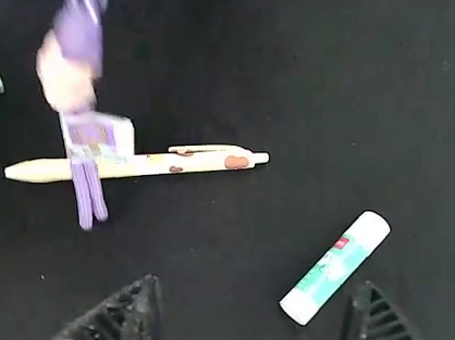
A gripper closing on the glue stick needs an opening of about 2 centimetres.
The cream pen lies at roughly 28 centimetres from the camera.
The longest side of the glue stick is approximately 9 centimetres.
